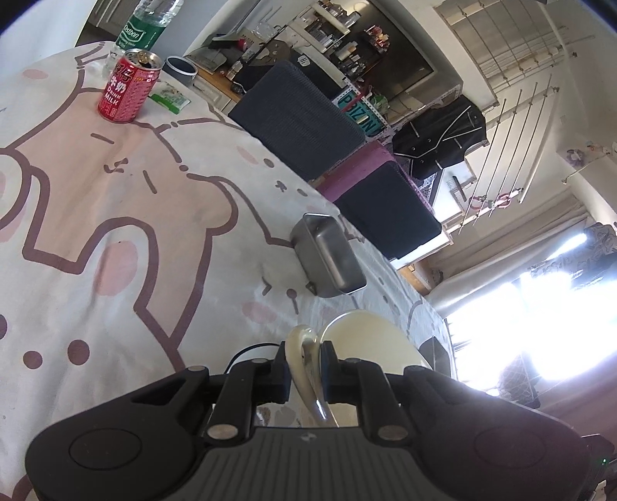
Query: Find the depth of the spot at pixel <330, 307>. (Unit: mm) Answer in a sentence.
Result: The spot at pixel <330, 307> is at a depth of 451 mm.
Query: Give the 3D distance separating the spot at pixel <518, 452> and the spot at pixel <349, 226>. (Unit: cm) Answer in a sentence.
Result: The direct distance between the spot at pixel <518, 452> and the spot at pixel <349, 226> works out to 61 cm.
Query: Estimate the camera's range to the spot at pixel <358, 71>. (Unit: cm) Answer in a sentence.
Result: In this image, the depth of the spot at pixel <358, 71> is roughly 155 cm.
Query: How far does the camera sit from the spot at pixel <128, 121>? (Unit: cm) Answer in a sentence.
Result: The camera sees the spot at pixel <128, 121> at a depth of 30 cm.
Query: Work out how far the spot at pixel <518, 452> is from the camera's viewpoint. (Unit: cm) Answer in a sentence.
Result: The spot at pixel <518, 452> lies at roughly 4 cm from the camera.
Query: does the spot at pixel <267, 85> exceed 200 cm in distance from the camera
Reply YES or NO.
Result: NO
